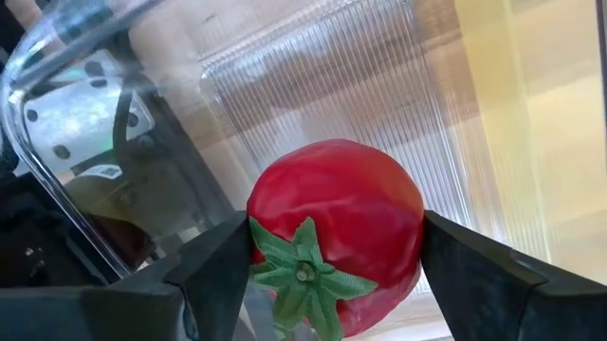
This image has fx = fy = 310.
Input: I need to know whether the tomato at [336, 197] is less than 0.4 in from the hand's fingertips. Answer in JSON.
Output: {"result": false}
